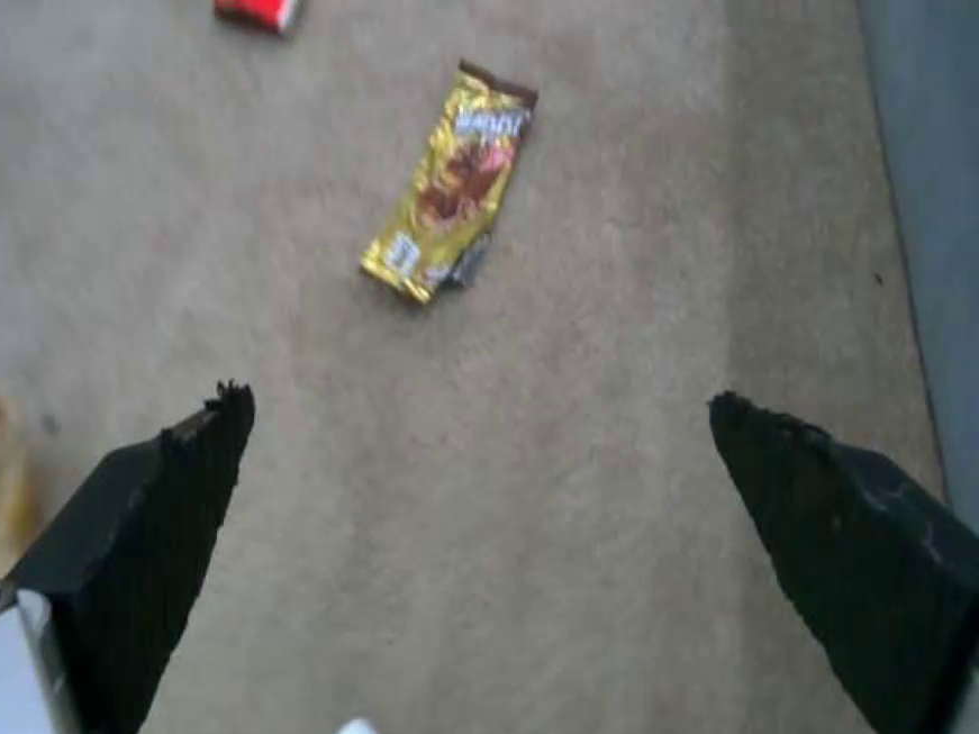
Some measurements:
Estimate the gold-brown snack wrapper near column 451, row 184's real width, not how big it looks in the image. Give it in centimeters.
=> The real-world width of the gold-brown snack wrapper near column 451, row 184 is close to 7.3 cm.
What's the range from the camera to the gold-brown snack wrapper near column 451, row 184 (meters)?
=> Seen from the camera, the gold-brown snack wrapper near column 451, row 184 lies at a depth of 0.444 m.
